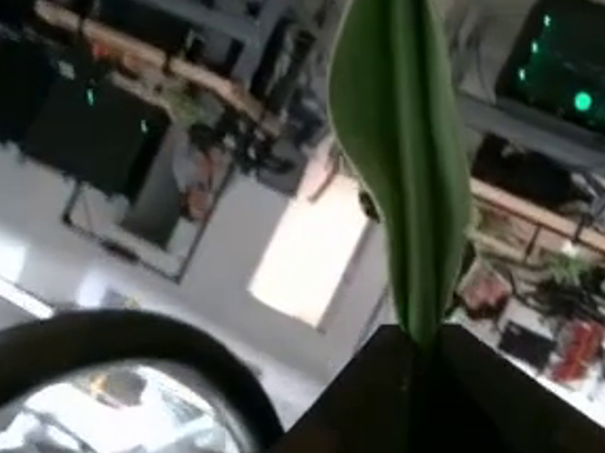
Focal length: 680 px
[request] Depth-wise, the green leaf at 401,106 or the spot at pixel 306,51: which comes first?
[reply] The green leaf at 401,106 sits closer.
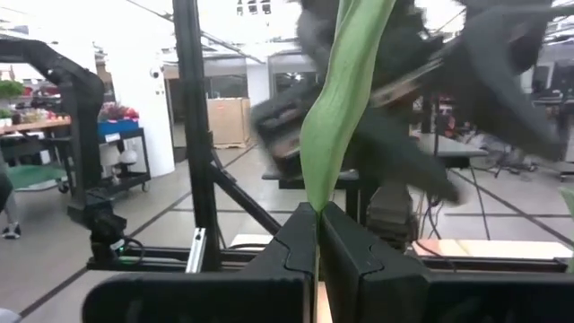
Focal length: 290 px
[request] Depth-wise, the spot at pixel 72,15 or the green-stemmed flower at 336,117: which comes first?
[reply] The green-stemmed flower at 336,117 sits closer.
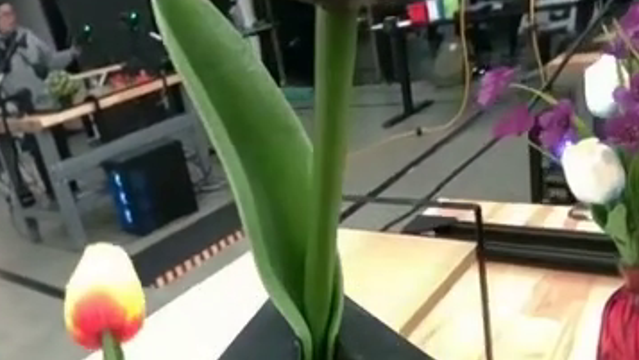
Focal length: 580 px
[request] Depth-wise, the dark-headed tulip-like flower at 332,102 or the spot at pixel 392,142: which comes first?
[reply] The dark-headed tulip-like flower at 332,102 sits closer.
